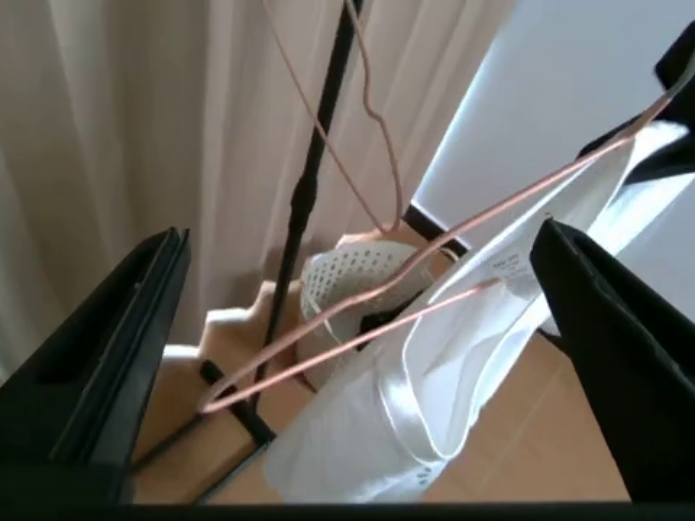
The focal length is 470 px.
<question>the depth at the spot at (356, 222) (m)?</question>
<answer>1.534 metres</answer>
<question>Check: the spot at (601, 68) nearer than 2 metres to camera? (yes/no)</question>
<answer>yes</answer>
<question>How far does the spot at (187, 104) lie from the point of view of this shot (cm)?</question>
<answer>70.7 centimetres</answer>
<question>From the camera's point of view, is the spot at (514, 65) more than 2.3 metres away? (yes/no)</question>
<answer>no</answer>
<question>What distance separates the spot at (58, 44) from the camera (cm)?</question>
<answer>51.5 centimetres</answer>
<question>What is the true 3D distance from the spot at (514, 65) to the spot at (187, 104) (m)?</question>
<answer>1.011 metres</answer>
